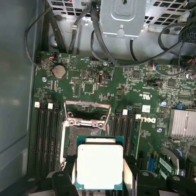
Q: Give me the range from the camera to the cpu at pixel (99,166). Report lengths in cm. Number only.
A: 14.2
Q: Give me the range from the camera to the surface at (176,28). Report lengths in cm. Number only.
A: 27.7
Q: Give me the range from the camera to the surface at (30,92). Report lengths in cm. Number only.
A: 25.3
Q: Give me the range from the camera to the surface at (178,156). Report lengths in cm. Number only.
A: 21.2
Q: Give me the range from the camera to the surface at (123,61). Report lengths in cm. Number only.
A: 26.2
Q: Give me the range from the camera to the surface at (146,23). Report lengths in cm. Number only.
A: 27.0
